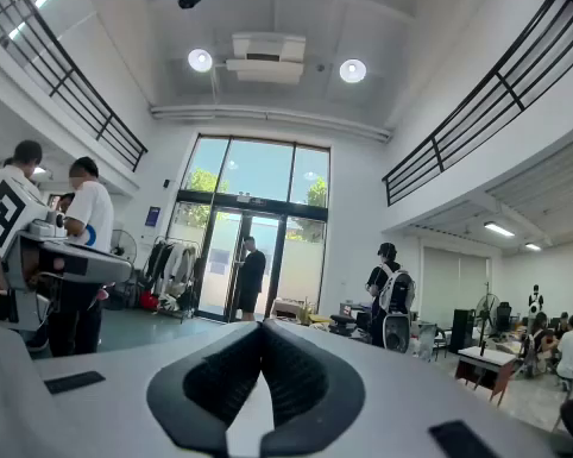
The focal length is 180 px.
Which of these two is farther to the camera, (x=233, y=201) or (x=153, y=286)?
(x=233, y=201)

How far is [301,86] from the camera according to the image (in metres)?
4.352

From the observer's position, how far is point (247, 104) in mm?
4614

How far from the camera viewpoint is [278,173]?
193.42 inches

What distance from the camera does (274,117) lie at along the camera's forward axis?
4.657 m

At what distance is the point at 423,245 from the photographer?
445.4 centimetres

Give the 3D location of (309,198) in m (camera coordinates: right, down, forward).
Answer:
(0.627, -0.824, 4.807)

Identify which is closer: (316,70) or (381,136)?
(316,70)

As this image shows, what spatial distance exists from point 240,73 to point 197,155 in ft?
8.755

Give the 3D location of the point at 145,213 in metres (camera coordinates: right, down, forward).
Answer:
(-3.830, -0.455, 4.032)

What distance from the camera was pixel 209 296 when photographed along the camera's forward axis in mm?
4062

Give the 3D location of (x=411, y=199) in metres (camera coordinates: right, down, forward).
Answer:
(2.762, -0.655, 3.612)

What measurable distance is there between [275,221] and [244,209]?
34.10 inches

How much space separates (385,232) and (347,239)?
109.1cm

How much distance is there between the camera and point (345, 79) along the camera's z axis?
357.7 centimetres

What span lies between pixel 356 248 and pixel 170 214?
4929 mm

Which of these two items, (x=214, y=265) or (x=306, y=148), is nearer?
(x=214, y=265)

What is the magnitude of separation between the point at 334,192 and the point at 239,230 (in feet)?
8.666

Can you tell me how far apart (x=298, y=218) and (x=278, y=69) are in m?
3.922

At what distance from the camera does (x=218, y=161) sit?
486.8cm

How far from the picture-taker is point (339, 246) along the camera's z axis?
4.296 meters
